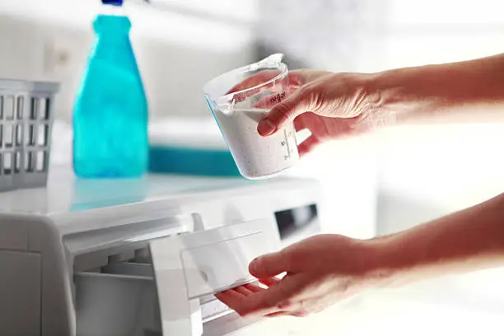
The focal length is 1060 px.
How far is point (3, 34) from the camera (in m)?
1.349
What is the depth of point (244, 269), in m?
0.965
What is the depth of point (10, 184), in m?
1.113
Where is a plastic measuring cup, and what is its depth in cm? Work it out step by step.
Location: (249, 113)
Edge pixels: (243, 67), (266, 177)
Size in the image = √((266 − 243)² + (177 − 67)²) = 112 px
Actual size ≈ 10.5 cm
Distance from the camera = focal length × actual size / size in the image = 1060 × 10.5 / 112 = 99.4 cm
